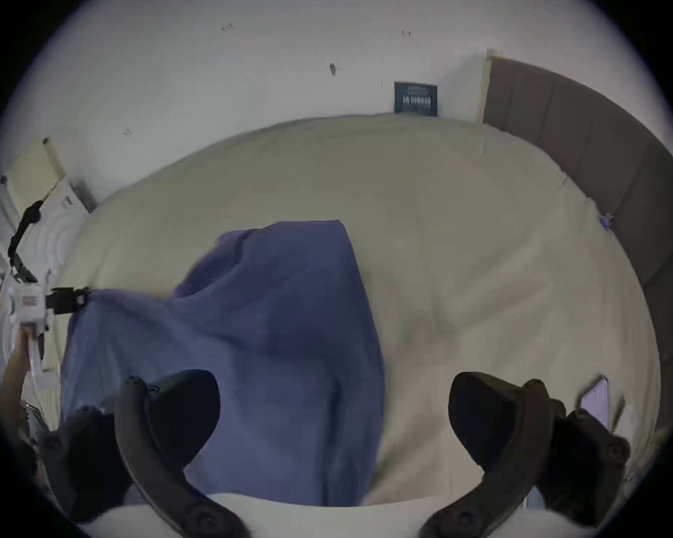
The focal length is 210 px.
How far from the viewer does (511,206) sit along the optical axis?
232 mm

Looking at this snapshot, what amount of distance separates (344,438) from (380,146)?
1.540 ft

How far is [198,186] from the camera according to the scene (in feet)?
1.26

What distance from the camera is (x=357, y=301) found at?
0.657 ft

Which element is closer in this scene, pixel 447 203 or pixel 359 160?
pixel 447 203

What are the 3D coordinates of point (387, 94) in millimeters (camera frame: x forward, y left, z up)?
(590, -191, 656)

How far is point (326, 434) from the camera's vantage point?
137mm

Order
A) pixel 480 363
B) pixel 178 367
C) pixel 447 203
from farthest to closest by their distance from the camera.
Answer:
pixel 447 203
pixel 178 367
pixel 480 363

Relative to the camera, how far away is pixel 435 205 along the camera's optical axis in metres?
0.25

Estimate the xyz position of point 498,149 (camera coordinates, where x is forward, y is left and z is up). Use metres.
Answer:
(0.351, -0.393, 0.293)

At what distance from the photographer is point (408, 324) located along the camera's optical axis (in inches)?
6.62

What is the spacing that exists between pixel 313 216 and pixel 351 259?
0.08 m

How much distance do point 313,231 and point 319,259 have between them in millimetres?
41

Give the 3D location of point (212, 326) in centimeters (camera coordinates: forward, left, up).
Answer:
(20.3, 14.0, -6.4)

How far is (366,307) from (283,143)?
18.53 inches

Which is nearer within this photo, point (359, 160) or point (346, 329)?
point (346, 329)

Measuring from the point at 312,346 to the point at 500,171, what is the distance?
17.17 inches

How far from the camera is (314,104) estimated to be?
618 millimetres

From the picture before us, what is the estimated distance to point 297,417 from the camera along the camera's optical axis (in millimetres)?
147

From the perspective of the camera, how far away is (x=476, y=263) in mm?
191

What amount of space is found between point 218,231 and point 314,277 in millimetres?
170

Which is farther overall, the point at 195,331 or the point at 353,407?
the point at 195,331

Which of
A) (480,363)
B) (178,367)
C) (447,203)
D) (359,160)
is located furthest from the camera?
(359,160)
